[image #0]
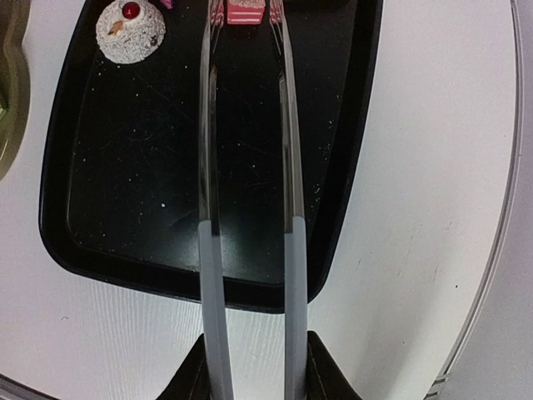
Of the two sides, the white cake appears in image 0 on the left.
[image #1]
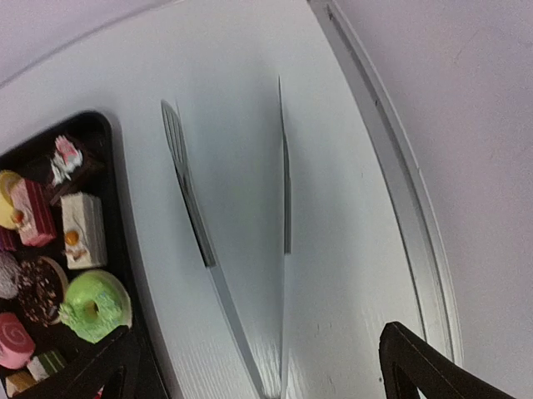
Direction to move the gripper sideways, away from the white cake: right.
